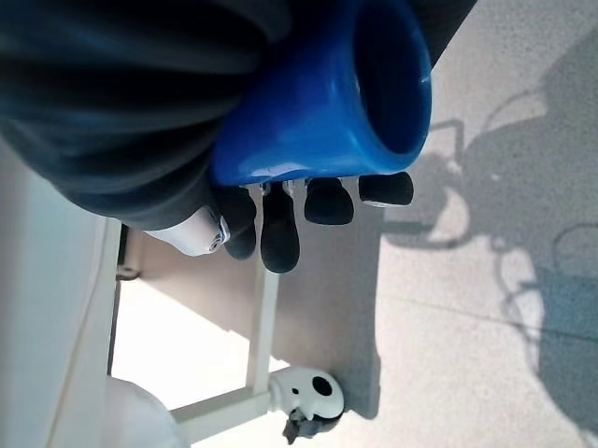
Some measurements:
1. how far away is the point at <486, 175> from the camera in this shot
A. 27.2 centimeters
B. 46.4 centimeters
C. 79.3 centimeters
B
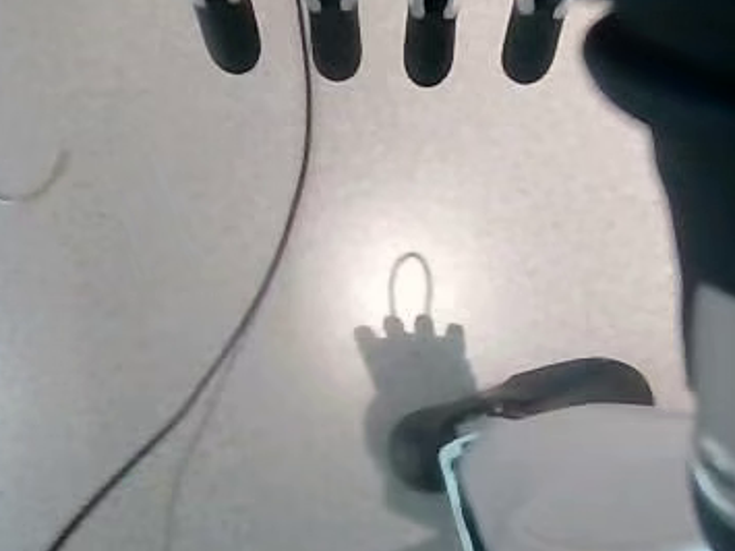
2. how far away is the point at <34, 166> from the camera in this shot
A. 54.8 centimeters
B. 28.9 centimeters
A
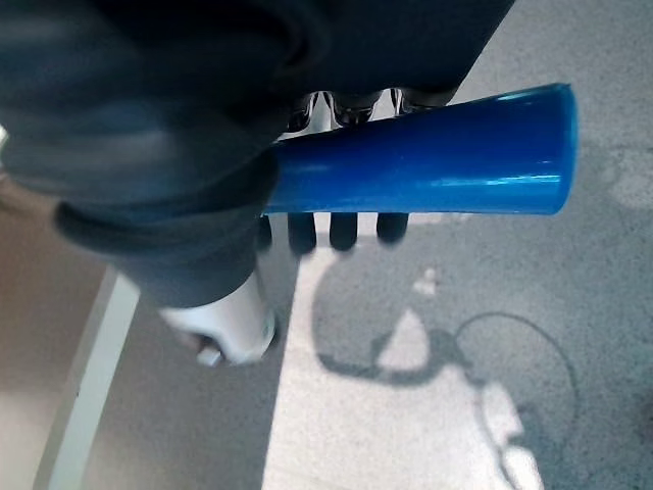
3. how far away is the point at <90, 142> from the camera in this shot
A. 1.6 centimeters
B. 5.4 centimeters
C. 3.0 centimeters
B
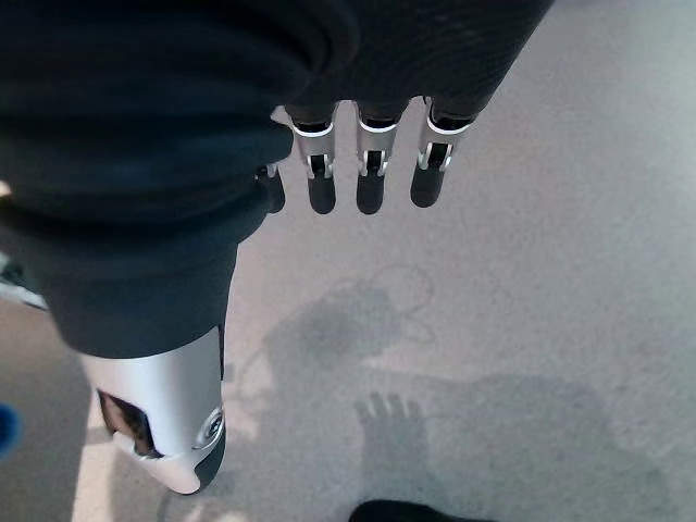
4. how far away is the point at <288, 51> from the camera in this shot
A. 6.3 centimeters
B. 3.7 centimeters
A
